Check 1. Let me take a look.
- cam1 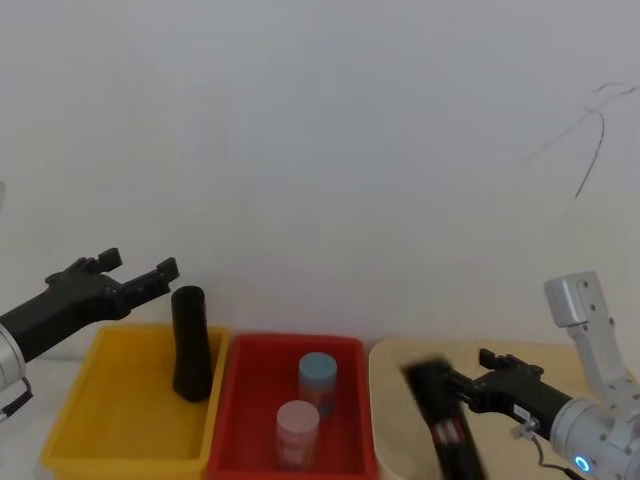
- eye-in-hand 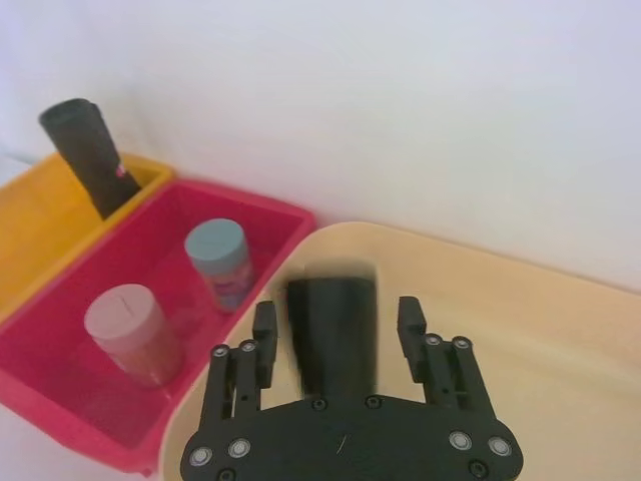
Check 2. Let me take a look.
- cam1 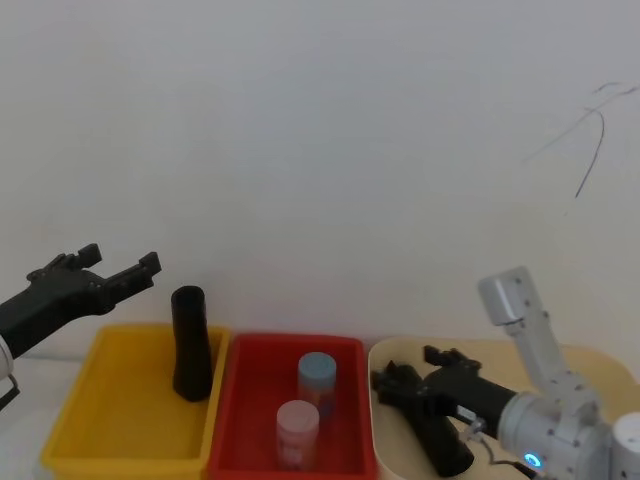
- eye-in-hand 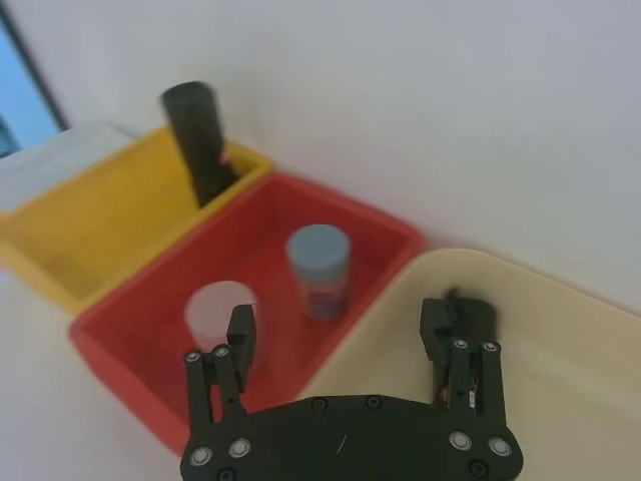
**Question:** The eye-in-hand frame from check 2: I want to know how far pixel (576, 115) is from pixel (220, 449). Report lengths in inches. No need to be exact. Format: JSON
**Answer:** {"value_in": 10}

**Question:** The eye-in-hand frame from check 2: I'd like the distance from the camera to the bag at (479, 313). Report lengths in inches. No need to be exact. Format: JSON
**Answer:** {"value_in": 12}

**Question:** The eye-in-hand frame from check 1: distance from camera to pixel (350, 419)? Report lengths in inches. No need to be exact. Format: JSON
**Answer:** {"value_in": 4}

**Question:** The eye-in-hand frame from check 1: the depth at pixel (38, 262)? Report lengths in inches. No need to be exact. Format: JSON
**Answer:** {"value_in": 18}

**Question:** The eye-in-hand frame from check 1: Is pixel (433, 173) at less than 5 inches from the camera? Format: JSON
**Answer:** {"value": false}

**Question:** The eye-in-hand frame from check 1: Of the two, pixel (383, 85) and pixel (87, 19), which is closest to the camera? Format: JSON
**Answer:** {"value": "pixel (383, 85)"}

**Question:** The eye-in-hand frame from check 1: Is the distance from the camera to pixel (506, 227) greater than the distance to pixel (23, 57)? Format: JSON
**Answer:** {"value": false}

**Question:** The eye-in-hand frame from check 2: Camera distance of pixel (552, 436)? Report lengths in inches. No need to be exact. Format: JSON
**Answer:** {"value_in": 11}

